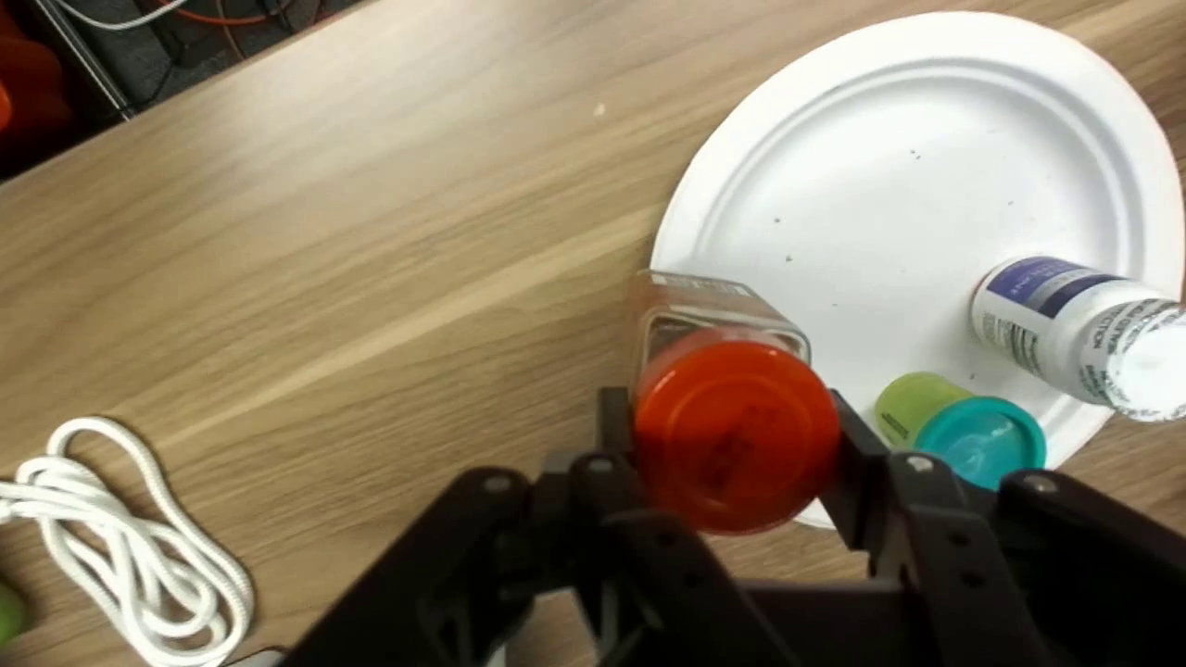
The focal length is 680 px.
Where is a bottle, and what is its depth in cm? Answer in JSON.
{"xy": [1078, 331], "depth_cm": 23.6}
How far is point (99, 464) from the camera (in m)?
0.325
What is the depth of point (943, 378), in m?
0.298
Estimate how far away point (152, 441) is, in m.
0.322
